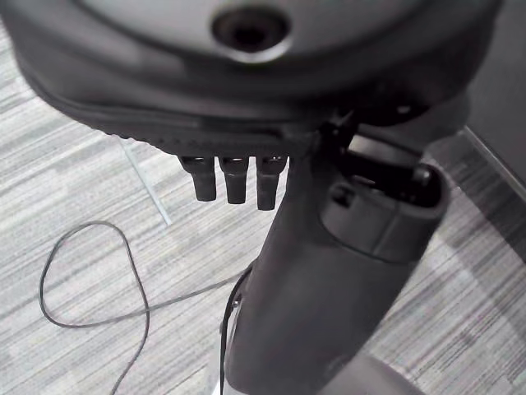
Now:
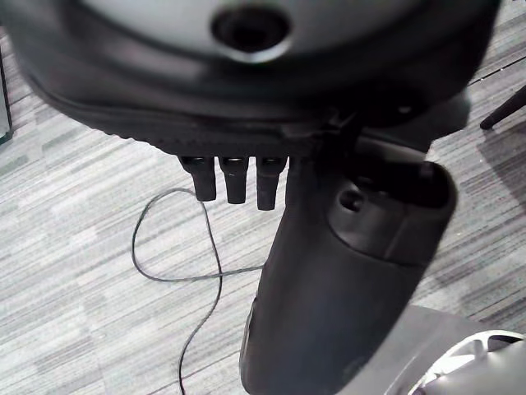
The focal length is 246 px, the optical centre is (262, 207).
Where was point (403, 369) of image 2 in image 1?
out of view
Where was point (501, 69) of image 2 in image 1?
out of view
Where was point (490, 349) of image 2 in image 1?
out of view
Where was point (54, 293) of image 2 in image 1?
hidden
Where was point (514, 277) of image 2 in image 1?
out of view
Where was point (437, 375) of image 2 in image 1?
out of view
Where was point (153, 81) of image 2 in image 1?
on the gripper
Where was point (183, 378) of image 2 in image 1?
out of view
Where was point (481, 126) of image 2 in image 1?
out of view
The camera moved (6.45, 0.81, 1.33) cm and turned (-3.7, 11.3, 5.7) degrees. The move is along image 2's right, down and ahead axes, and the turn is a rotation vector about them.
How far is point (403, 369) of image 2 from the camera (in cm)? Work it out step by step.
Match in image 1: out of view, so can't triangulate
Estimated depth ≈ 59.9 cm
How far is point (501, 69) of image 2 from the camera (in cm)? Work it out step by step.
Match in image 1: out of view, so can't triangulate
Estimated depth ≈ 4.8 cm
